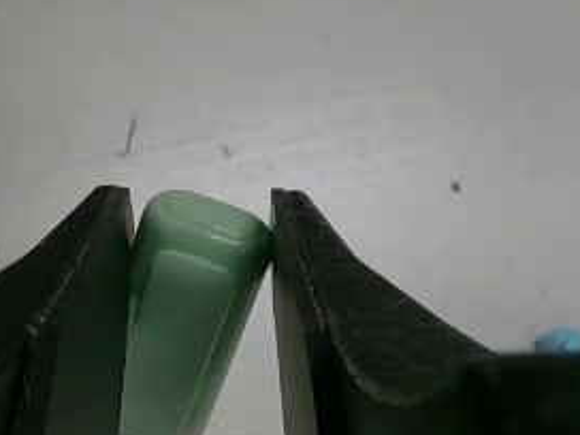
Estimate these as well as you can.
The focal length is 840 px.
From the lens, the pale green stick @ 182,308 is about 6 in away.
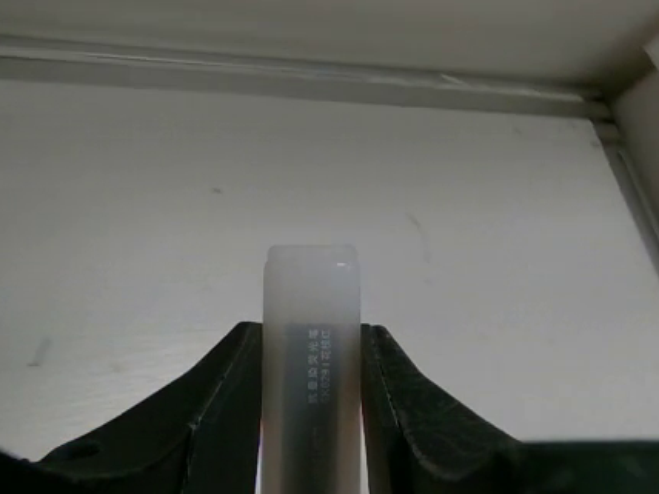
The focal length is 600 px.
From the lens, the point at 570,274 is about 21 in away.
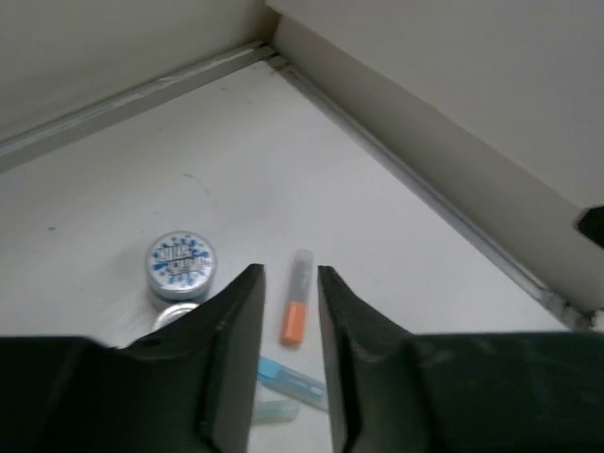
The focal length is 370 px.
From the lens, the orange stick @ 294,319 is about 16 in away.
